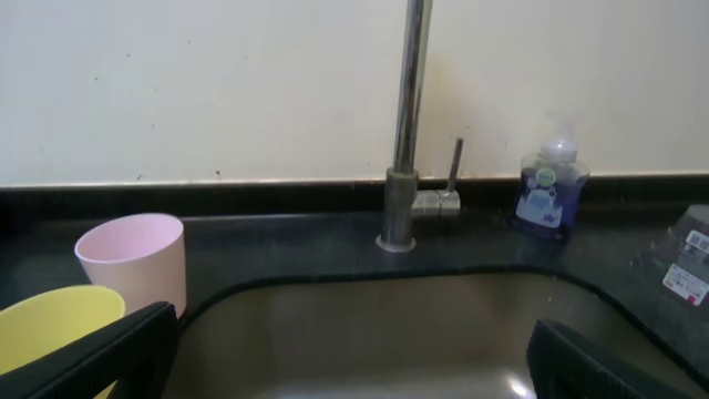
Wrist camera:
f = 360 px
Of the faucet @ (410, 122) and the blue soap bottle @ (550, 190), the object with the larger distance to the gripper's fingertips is the blue soap bottle.
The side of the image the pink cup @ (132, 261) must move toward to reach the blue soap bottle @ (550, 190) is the right.
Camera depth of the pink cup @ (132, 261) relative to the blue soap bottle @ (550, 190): closer.
